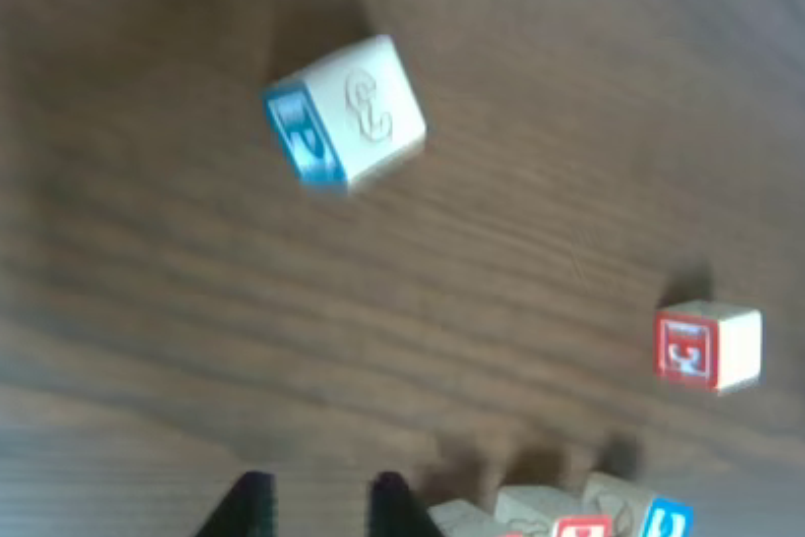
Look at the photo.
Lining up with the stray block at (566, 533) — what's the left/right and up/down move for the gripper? 0.089 m right, 0.113 m down.
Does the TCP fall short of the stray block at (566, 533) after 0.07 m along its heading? Yes.
